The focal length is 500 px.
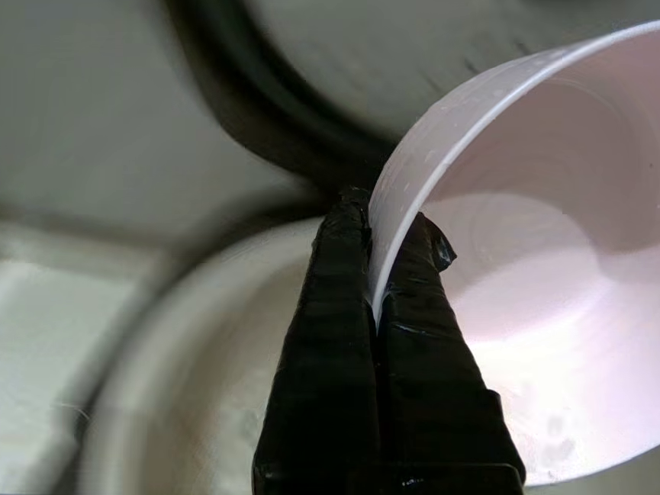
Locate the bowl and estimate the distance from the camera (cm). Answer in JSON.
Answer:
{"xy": [592, 275], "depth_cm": 17.8}

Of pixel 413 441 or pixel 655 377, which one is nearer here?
pixel 413 441

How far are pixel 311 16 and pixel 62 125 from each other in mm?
199

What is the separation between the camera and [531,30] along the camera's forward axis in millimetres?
278

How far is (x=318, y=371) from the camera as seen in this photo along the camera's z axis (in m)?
0.078

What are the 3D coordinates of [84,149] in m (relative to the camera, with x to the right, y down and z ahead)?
(-0.183, -0.073, 0.364)

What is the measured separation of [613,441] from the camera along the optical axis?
0.487 feet

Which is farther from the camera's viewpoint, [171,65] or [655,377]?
[171,65]

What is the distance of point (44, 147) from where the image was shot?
0.368 metres

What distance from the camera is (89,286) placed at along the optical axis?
405 mm

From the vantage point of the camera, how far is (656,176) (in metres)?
0.158

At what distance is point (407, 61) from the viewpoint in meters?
0.297

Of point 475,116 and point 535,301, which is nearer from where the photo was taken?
point 475,116

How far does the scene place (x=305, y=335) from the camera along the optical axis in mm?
85

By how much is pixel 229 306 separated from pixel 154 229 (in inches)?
7.78

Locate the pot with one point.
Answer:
(188, 381)

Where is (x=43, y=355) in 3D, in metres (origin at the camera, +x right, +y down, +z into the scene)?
(-0.207, 0.078, 0.352)

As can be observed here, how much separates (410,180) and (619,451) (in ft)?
0.354

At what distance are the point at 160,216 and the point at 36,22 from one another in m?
0.153
